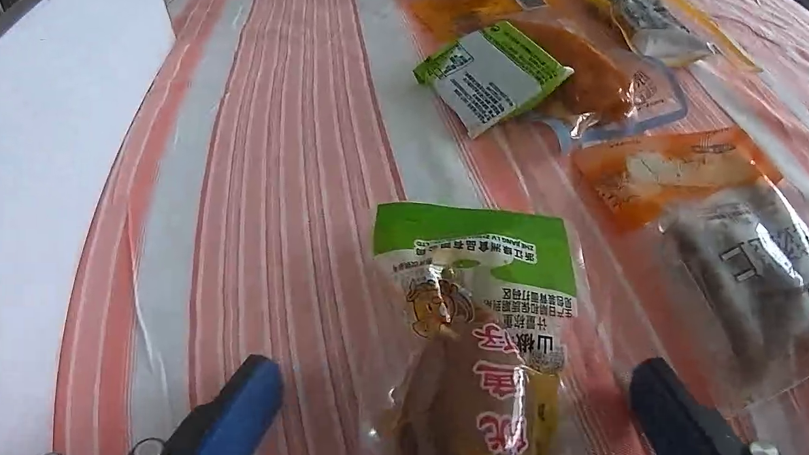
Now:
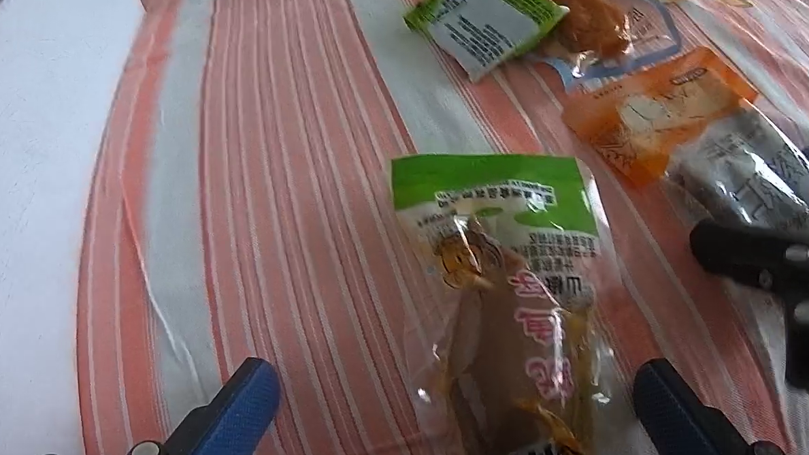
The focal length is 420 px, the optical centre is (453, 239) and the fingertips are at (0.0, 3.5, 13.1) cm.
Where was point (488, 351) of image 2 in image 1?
[445, 399]
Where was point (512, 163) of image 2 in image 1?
[495, 218]
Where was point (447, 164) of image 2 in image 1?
[430, 214]
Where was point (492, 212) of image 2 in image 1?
[468, 264]
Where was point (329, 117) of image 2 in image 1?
[329, 159]
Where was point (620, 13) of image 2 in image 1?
[625, 77]
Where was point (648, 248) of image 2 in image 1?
[630, 308]
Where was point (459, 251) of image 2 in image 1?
[430, 300]
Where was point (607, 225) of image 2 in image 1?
[587, 287]
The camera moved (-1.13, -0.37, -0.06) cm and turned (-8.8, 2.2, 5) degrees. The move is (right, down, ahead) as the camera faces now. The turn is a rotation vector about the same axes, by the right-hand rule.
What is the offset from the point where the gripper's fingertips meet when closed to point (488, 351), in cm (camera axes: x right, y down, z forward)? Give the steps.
Same point in image 1: (445, 399)
Lens distortion: small
With the camera's turn undone = (445, 399) rotated by (8.8, -2.2, -5) degrees = (440, 330)
Parallax in x = 440 - 488 = -48 px
Pixels from centre = 440 - 453 = -13 px
Depth = (focal length * move right - pixels from centre * move ahead) / parallax = (420 * (-1.13) - (-13) * (-0.06)) / (-48) = (-474.6 - 0.78) / (-48) = -475.38 / (-48) = 9.9 cm
Right of the camera = (x - centre x) * depth / focal length = (488 - 453) * 9.9 / 420 = 0.8 cm
Down from the camera = (y - centre y) * depth / focal length = (351 - 239) * 9.9 / 420 = 2.6 cm
Offset = (right, down, depth) - fingertips = (0.8, 2.6, 9.9) - (0.0, 3.5, 13.1) = (0.8, -0.9, -3.2) cm
Between the fingers? maybe
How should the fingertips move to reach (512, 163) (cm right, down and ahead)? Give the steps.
Same point in image 1: (495, 218)
Lens distortion: small
With the camera's turn undone = (495, 218) rotated by (8.8, -2.2, -5) degrees = (475, 150)
Parallax in x = 475 - 512 = -37 px
Pixels from centre = 475 - 453 = 22 px
Depth = (focal length * move right - pixels from centre * move ahead) / parallax = (420 * (-1.13) - 22 * (-0.06)) / (-37) = (-474.6 - (-1.32)) / (-37) = -473.28 / (-37) = 12.8 cm
Right of the camera = (x - centre x) * depth / focal length = (512 - 453) * 12.8 / 420 = 1.8 cm
Down from the camera = (y - centre y) * depth / focal length = (163 - 239) * 12.8 / 420 = -2.3 cm
Offset = (right, down, depth) - fingertips = (1.8, -2.3, 12.8) - (0.0, 3.5, 13.1) = (1.8, -5.8, -0.3) cm
Between the fingers? no
